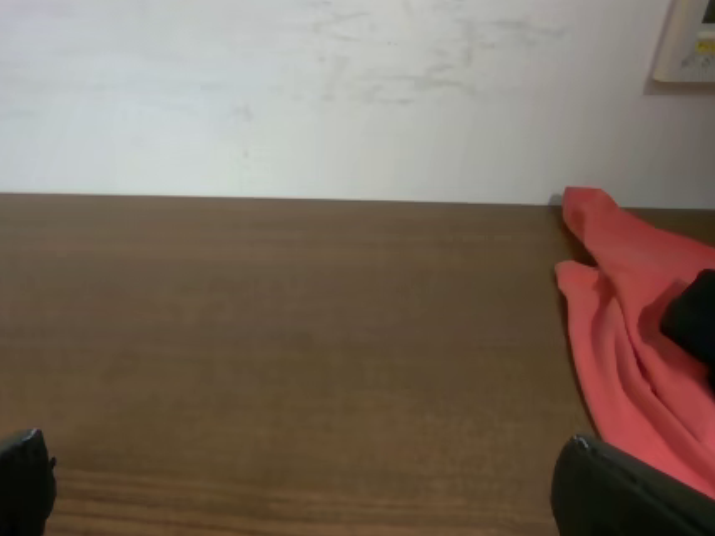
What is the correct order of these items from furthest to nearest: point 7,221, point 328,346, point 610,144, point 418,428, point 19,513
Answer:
point 610,144
point 7,221
point 328,346
point 418,428
point 19,513

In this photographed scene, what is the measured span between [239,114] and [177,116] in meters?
0.068

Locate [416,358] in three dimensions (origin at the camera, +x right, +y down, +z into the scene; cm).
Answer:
(4.1, 6.4, 39.3)

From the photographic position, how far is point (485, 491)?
0.299m

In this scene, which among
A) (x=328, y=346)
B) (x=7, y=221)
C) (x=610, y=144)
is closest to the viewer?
(x=328, y=346)

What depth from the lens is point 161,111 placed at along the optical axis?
1.849 feet

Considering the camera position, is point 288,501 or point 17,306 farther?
point 17,306

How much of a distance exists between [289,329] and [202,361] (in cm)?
7.1

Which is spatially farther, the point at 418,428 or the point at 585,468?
the point at 418,428

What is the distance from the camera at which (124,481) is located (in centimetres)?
28.4

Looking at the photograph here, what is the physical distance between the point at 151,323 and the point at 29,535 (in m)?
0.342

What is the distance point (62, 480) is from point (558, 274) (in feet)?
1.348

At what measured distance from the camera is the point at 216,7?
1.695ft

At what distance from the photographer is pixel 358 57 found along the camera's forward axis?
1.792 ft

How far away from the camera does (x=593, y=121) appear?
1.921ft

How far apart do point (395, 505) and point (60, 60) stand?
20.95 inches

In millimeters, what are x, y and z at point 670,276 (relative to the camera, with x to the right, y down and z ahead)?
(264, 7, 486)

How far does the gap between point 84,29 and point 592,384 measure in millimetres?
555

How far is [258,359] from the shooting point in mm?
379

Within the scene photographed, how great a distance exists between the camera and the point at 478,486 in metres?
0.302

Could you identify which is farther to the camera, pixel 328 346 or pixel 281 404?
pixel 328 346

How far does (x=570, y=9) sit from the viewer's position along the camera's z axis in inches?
20.77

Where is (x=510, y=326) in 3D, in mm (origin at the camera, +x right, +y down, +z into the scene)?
(117, 45, 433)
